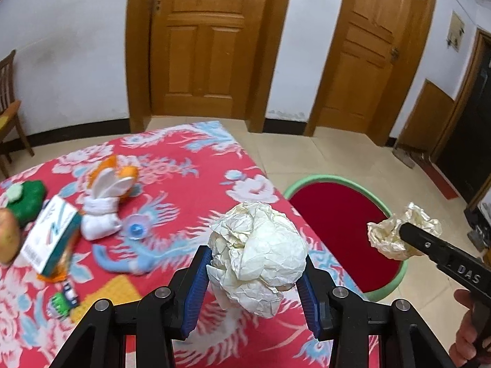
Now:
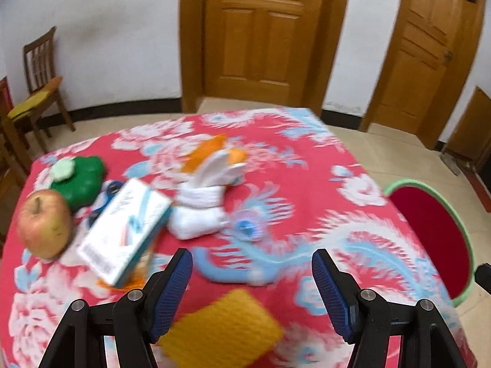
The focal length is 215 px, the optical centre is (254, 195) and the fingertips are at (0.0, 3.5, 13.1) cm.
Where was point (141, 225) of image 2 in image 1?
[58, 228]
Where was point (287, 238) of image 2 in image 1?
[169, 236]
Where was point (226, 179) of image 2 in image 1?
[118, 191]
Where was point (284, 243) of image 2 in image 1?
[165, 241]
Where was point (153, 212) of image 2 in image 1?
[66, 219]
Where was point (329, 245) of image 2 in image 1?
[205, 241]
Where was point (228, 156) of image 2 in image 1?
[119, 172]
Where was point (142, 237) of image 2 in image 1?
[58, 238]
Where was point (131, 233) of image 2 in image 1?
[52, 235]
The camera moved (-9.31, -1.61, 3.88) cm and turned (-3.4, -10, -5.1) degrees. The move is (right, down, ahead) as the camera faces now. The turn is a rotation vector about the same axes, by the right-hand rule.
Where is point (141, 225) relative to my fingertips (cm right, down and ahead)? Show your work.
Same point in image 1: (58, 228)
Lens distortion: too large to triangulate
Depth ≈ 15.7 cm
Right of the camera ≈ -9.1 cm
Down from the camera ≈ 2.4 cm
Offset = (right, down, depth) - fingertips = (-9.1, 2.4, 15.7) - (0.0, 3.5, 13.1) = (-9.1, -1.1, 2.6) cm
Between the fingers? no
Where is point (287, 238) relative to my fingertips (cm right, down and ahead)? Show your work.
Same point in image 1: (169, 236)
Lens distortion: too large to triangulate
Depth ≈ 21.0 cm
Right of the camera ≈ 3.4 cm
Down from the camera ≈ 4.3 cm
Offset = (right, down, depth) - fingertips = (3.4, 4.3, 21.0) - (0.0, 3.5, 13.1) = (3.4, 0.8, 7.9) cm
Between the fingers? no
